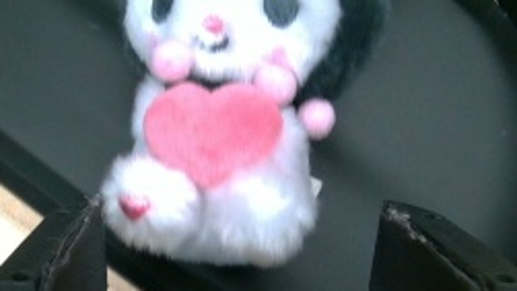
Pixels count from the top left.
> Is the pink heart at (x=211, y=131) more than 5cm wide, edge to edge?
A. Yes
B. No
B.
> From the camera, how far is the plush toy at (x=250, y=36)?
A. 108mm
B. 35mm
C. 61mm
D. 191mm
A.
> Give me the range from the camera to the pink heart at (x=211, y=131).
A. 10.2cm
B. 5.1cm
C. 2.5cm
A.
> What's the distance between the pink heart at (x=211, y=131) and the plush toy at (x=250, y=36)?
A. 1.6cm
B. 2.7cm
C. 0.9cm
B.
